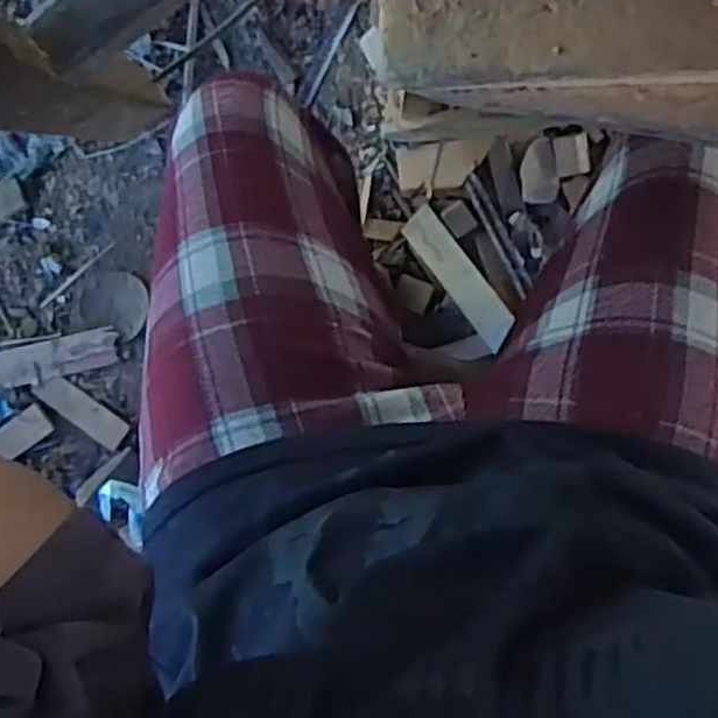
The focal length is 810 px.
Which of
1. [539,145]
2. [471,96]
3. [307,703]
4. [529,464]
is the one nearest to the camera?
[307,703]

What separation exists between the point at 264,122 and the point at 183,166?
7.2cm

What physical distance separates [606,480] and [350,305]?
0.677 feet

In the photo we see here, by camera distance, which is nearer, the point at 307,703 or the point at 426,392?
the point at 307,703

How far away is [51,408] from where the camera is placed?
3.604 ft

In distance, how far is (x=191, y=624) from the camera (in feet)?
1.545

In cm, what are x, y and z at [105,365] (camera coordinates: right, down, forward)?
(-34.2, 0.7, 109.6)

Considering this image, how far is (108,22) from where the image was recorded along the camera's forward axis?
0.267 m

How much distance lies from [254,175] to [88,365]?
23.07 inches

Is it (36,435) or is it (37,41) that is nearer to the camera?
(37,41)

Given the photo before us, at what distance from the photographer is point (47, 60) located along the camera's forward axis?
271 millimetres

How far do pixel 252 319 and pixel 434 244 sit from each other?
1.921 feet

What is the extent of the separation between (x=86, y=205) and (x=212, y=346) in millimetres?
662

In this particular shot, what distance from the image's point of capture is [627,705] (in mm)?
260

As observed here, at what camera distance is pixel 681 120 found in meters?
0.491

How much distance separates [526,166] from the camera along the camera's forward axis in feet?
3.470

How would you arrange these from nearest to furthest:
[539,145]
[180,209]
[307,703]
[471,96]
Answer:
[307,703], [471,96], [180,209], [539,145]

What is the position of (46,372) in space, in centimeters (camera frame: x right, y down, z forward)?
(-42.3, 1.6, 110.0)

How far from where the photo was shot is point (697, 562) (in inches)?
16.85

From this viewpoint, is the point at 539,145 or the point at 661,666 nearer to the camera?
the point at 661,666

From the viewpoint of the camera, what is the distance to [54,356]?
110.0 cm

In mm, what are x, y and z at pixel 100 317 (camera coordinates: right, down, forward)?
(-350, -58, 1099)

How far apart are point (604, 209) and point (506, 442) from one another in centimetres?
24.2
